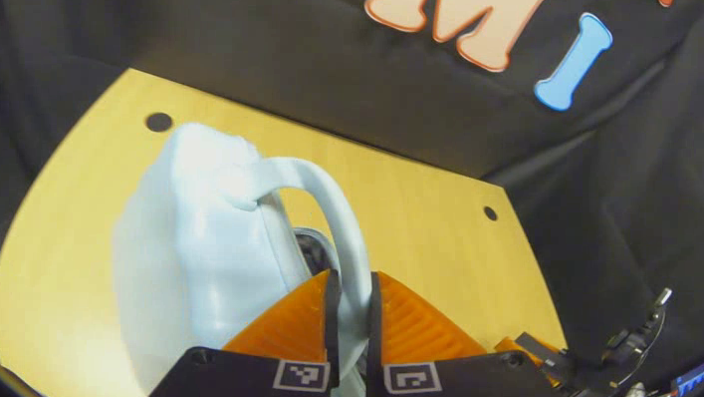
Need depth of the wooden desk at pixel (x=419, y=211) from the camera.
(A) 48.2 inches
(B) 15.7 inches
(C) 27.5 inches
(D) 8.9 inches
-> C
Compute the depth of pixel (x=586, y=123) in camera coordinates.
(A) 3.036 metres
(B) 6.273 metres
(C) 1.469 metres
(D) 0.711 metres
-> D
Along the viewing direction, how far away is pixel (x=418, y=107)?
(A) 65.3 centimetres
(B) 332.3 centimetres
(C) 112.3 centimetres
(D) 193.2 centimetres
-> A
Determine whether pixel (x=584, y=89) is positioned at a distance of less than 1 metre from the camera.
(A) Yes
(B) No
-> A
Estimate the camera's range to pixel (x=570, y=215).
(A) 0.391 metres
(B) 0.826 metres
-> B
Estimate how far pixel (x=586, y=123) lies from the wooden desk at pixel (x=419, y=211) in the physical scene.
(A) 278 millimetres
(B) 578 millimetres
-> B
